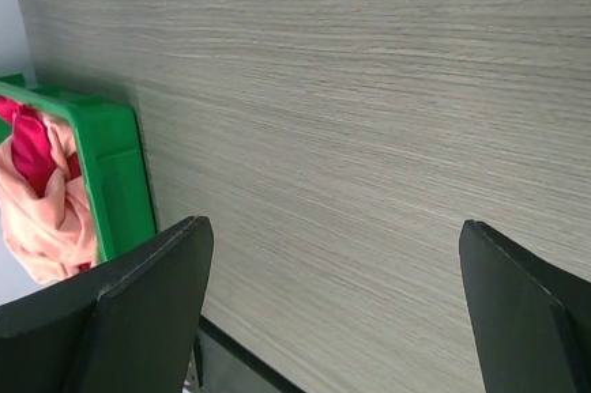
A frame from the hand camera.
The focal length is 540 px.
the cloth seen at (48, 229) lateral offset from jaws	27.1 cm left
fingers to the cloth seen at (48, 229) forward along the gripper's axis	18.5 cm
